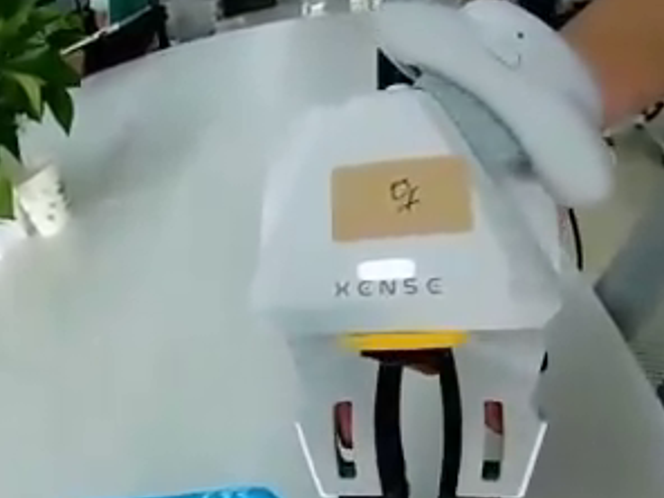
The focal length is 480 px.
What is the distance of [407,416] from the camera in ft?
0.814

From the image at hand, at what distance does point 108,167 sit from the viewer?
632mm

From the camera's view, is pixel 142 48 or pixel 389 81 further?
pixel 142 48

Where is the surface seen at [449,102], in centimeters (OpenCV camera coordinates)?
(2.3, -3.1, 9.3)

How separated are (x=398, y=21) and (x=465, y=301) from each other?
0.201ft

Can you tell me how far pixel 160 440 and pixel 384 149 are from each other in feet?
0.794

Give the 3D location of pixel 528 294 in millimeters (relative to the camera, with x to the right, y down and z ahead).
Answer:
(37, 8, 85)

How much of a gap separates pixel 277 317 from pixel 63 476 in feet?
0.840

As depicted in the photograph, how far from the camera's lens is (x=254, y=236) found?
16.28 inches

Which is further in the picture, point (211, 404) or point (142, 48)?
point (142, 48)

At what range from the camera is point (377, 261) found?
84 mm

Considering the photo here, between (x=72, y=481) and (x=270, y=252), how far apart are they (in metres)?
0.254

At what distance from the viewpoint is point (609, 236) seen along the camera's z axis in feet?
4.790

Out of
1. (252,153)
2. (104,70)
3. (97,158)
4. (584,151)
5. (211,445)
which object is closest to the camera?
(584,151)

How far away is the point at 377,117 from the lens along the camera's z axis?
95mm

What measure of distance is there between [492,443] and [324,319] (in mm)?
85

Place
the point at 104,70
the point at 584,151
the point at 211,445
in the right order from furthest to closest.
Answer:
the point at 104,70, the point at 211,445, the point at 584,151

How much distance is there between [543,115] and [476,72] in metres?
0.015

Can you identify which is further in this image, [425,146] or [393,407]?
[393,407]

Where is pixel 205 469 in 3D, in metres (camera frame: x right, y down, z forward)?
(-0.075, 0.119, 0.238)

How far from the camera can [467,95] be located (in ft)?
0.302

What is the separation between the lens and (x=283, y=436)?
0.250 meters

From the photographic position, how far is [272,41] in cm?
116.9
